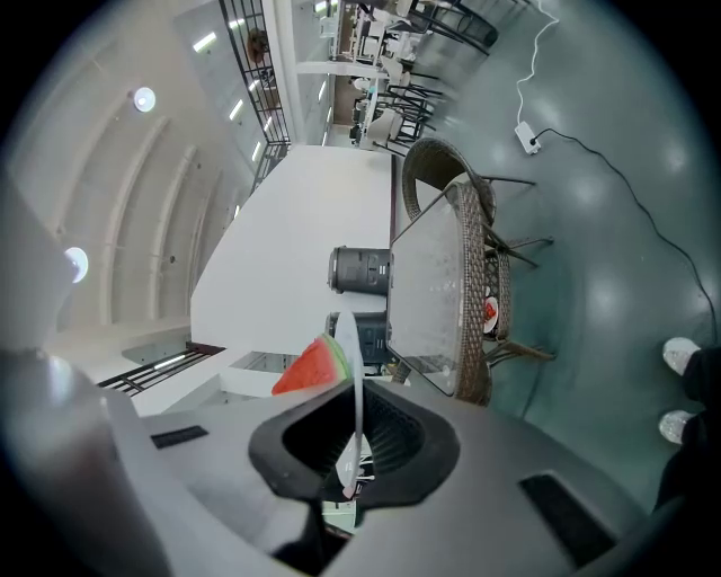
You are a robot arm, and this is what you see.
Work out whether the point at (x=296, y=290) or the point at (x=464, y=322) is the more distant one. point at (x=296, y=290)
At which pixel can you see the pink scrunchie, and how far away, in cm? Not found
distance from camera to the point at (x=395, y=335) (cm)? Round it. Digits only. 85
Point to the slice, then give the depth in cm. (x=311, y=369), 12 cm
